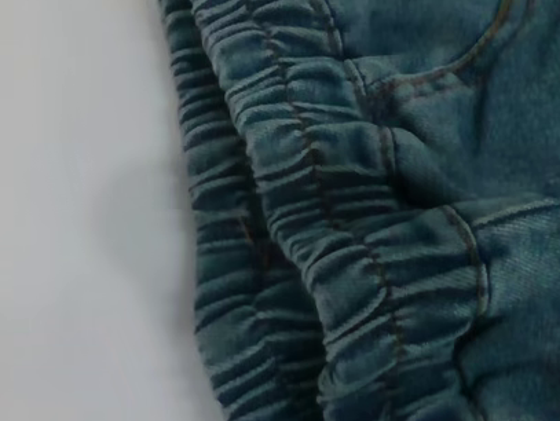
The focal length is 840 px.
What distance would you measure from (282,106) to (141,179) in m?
0.049

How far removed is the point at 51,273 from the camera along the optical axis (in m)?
0.241

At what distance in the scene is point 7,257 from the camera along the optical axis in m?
0.242

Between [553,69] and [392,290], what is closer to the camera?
[392,290]

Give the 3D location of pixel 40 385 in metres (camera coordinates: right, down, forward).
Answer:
(-0.066, 0.048, 0.230)

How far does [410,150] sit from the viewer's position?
0.245m

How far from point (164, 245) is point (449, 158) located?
3.50 inches

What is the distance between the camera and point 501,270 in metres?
0.234

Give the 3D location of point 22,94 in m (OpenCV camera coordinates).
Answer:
(-0.080, -0.036, 0.261)

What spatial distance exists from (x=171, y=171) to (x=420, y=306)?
3.38 inches

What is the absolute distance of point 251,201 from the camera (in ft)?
0.802

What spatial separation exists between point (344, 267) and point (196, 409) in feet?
0.186

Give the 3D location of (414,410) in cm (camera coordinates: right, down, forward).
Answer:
(3.5, 5.3, 22.2)

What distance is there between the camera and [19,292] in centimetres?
23.9

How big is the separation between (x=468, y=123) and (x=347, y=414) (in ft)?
0.328

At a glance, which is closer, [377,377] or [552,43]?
[377,377]

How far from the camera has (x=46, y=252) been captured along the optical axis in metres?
0.243

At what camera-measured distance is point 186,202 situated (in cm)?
25.2

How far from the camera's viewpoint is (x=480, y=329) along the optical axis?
236 mm

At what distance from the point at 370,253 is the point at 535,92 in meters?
0.088
